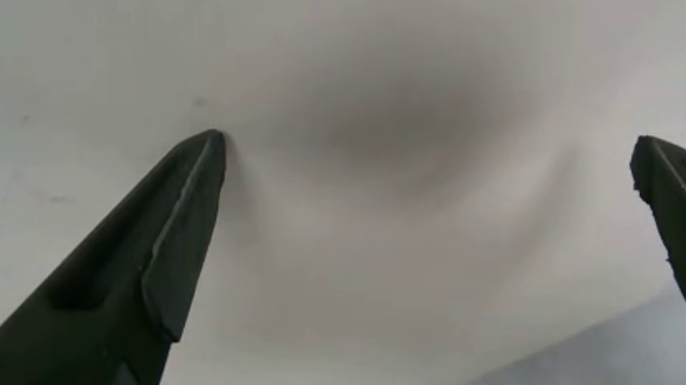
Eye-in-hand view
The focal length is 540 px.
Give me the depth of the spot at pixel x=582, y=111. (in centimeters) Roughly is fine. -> 16 centimeters from the camera.
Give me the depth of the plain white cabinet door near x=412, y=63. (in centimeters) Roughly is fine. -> 12 centimeters from the camera.
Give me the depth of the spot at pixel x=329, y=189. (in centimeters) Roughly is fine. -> 16 centimeters from the camera.
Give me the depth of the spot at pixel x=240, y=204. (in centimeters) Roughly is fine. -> 15 centimeters from the camera.
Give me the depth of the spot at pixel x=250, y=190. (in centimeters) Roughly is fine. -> 15 centimeters from the camera.
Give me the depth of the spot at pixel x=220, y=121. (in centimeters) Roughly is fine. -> 13 centimeters from the camera.
